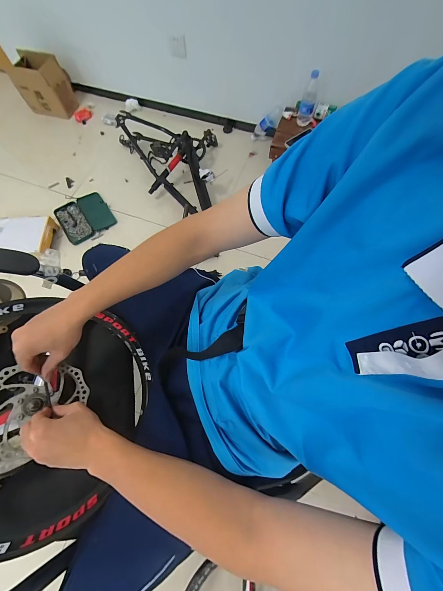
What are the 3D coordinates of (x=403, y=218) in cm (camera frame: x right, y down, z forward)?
(14.1, -5.9, 18.9)

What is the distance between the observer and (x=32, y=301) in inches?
19.46

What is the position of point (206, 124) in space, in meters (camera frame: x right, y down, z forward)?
(-0.096, -1.070, 1.521)

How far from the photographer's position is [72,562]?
40.3 centimetres

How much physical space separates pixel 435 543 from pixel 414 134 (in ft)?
0.909

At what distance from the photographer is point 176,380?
45.1 centimetres

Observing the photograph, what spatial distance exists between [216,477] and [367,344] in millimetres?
241

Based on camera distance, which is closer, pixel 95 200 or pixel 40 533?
pixel 40 533

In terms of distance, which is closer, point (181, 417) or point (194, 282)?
point (181, 417)

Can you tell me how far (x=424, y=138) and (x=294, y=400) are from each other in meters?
0.270

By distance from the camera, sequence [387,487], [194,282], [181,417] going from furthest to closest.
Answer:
[194,282] → [181,417] → [387,487]

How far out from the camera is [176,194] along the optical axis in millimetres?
1205

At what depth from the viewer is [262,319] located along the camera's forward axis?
1.132 feet

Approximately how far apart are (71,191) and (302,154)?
4.699 feet

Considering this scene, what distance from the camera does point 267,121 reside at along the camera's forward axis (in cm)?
133.8

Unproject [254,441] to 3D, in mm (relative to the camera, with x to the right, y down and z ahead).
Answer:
(48, 214, 357)

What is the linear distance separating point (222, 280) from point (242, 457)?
12.81 inches

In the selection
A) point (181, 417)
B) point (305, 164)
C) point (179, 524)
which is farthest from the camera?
point (181, 417)

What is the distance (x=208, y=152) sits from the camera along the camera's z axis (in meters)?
1.400

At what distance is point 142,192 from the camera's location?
1276 millimetres

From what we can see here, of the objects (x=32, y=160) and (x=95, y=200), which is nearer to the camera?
(x=95, y=200)

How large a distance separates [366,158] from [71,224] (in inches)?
53.04

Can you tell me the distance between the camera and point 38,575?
368 millimetres
